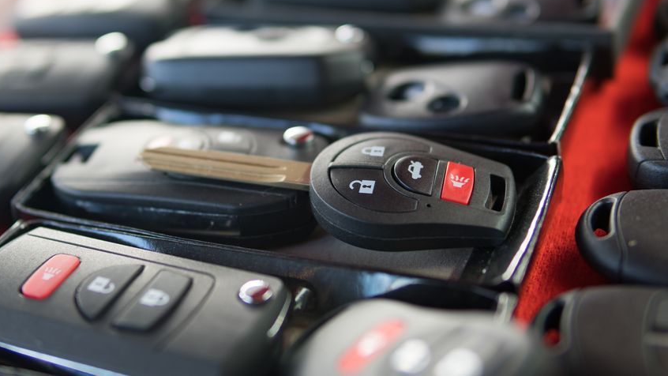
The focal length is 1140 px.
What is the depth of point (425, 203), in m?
0.281
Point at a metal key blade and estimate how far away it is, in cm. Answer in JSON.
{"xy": [229, 166], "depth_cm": 30.6}
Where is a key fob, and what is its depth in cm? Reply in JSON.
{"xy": [179, 196], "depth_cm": 30.3}
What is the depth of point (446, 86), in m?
0.339
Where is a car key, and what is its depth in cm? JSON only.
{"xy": [377, 189], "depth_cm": 28.5}
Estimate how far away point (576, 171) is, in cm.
33.8
